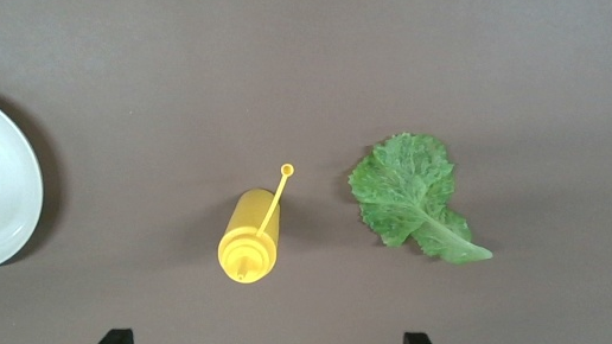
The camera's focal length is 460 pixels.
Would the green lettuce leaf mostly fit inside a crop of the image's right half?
yes

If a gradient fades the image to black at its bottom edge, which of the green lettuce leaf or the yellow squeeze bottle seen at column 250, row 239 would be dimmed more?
the yellow squeeze bottle

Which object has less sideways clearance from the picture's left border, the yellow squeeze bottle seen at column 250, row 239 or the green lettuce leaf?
the yellow squeeze bottle

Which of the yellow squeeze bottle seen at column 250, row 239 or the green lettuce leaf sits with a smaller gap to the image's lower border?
the yellow squeeze bottle

